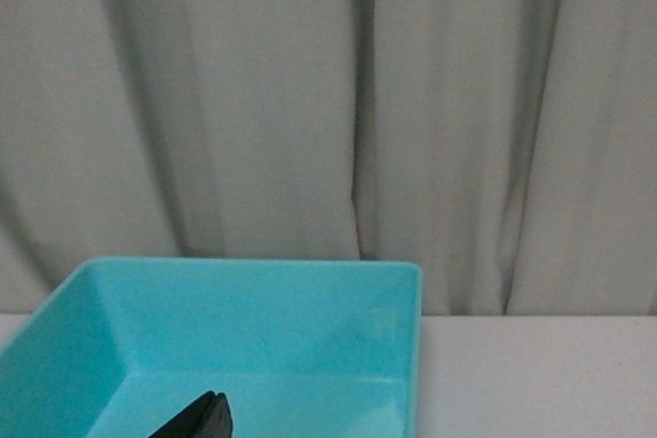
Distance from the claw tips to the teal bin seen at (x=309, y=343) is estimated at 376 mm.
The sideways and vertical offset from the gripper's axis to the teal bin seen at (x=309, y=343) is 87 mm left and 213 mm down.
